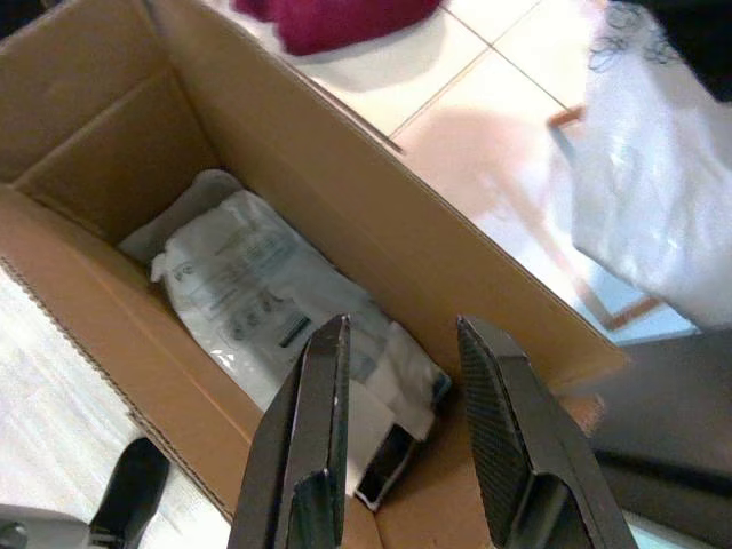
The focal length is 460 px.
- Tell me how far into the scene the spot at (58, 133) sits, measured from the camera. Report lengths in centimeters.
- 37.9 centimeters from the camera.
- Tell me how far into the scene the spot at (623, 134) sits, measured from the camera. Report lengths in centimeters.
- 50.2 centimeters from the camera.
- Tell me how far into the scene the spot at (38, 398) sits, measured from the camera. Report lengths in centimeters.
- 59.6 centimeters from the camera.
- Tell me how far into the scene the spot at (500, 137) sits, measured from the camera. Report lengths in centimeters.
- 81.8 centimeters from the camera.
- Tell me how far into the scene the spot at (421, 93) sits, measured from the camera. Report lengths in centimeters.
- 83.7 centimeters from the camera.
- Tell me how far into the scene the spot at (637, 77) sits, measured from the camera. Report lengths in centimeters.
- 47.5 centimeters from the camera.
